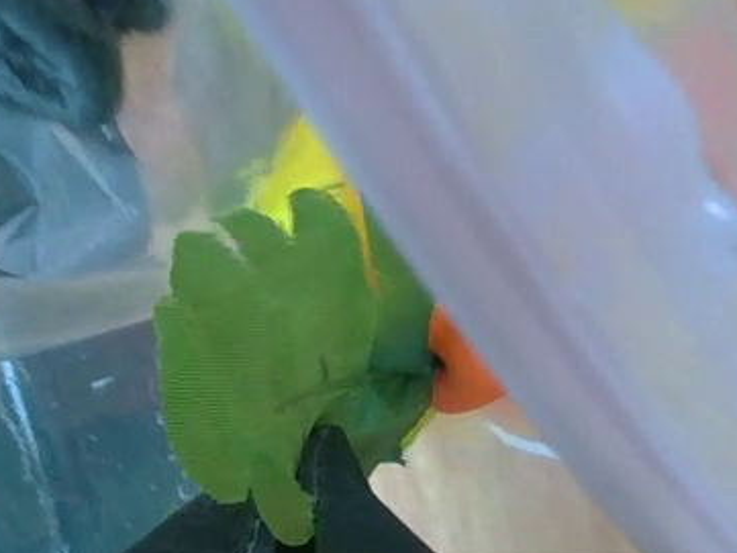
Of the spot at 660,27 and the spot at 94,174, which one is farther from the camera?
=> The spot at 94,174
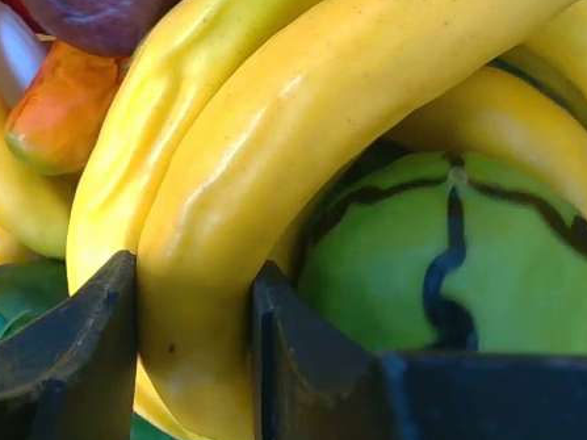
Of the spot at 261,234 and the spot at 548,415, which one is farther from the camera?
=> The spot at 261,234
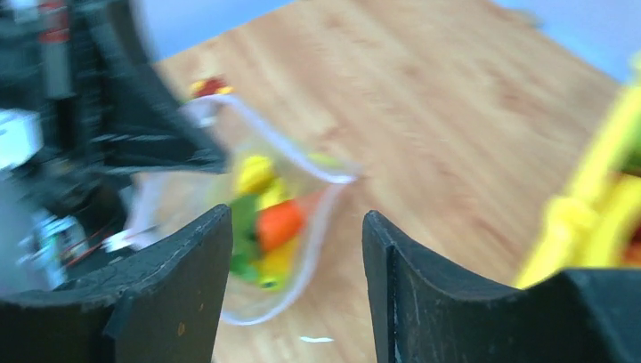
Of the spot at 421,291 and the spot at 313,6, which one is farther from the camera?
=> The spot at 313,6
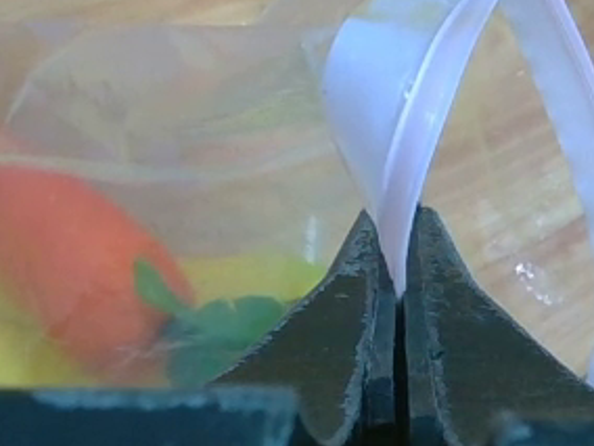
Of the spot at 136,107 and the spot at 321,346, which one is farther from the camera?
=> The spot at 136,107
